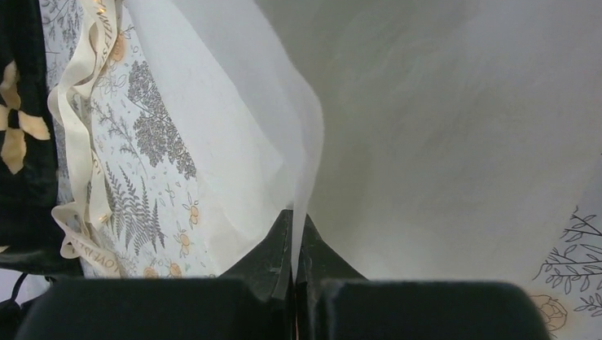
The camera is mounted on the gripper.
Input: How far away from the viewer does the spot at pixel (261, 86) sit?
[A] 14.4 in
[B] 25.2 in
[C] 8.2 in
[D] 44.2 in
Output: C
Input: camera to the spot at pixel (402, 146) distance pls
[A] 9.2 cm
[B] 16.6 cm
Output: B
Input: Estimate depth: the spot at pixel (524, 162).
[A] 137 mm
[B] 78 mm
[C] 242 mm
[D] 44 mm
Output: A
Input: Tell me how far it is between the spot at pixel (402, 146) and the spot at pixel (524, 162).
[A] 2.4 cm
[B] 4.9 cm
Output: B
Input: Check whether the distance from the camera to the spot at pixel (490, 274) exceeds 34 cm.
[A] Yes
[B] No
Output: B
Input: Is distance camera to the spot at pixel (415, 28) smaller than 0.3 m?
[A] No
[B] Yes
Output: B
